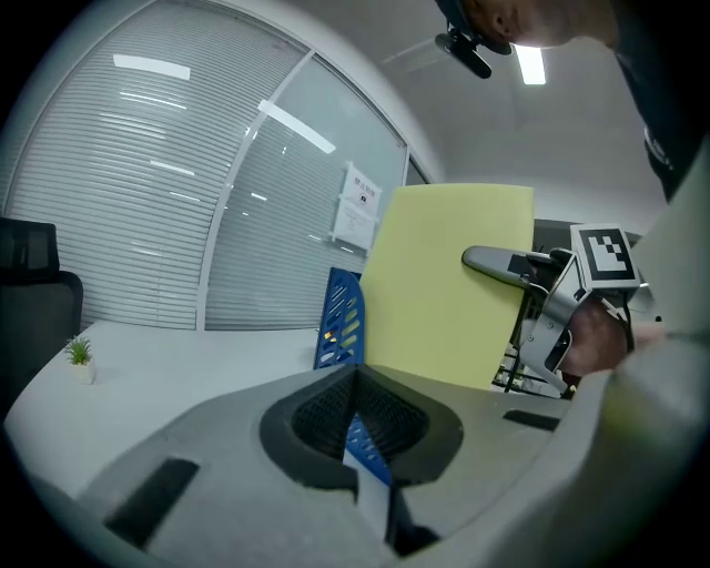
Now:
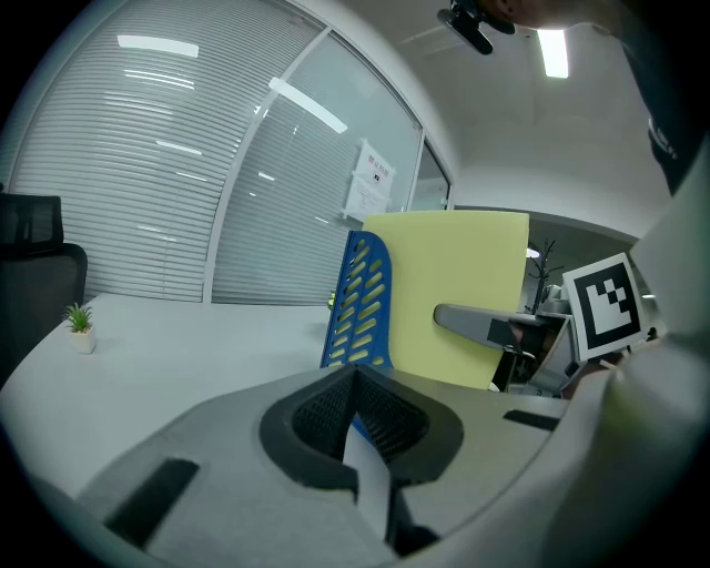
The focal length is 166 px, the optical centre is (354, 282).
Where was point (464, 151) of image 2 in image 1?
[450, 164]
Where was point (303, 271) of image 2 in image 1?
[294, 292]
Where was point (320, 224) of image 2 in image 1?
[310, 244]
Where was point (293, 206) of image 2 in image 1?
[283, 229]
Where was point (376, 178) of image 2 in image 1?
[363, 199]
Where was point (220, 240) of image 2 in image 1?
[211, 264]
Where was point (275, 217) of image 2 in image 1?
[265, 241]
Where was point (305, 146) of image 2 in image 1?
[293, 170]
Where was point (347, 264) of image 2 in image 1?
[332, 295]
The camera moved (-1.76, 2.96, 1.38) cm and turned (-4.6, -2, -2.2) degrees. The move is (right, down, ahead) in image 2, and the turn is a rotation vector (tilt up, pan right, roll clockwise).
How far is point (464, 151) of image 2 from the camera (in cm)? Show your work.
In image 1: (450, 164)
Lens distortion: too large to triangulate
Depth by eye ~ 183.3 cm
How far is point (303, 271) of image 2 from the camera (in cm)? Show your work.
In image 1: (294, 292)
Lens distortion: small
Corrected for the turn = (294, 292) rotated by (4.6, 2, 2.2) degrees = (300, 276)
Disparity in y = 276 - 271 = 5 px, too small to triangulate
Depth by eye ~ 77.9 cm
